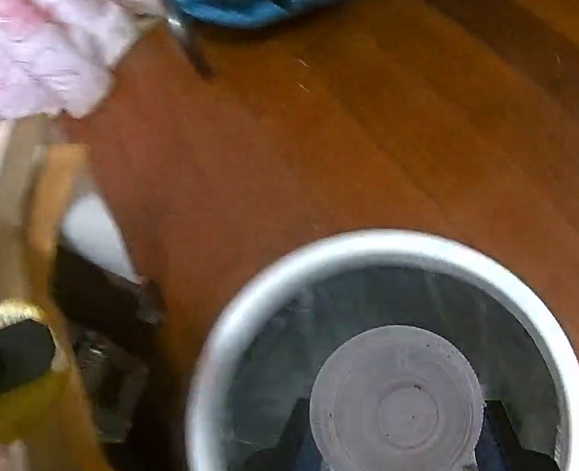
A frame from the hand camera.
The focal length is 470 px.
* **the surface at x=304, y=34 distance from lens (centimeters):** 82.7
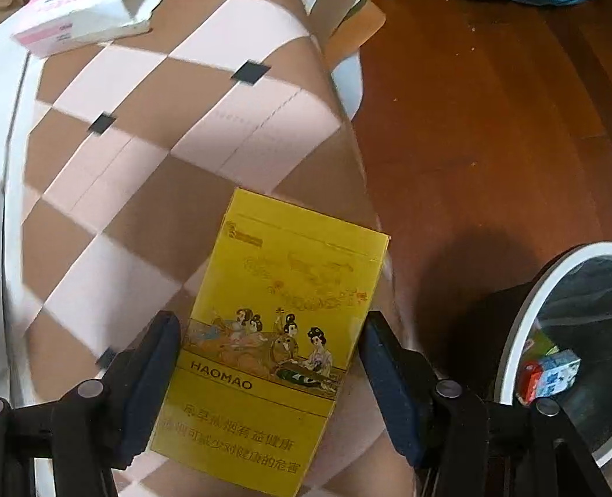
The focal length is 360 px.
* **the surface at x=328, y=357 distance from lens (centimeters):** 11.0
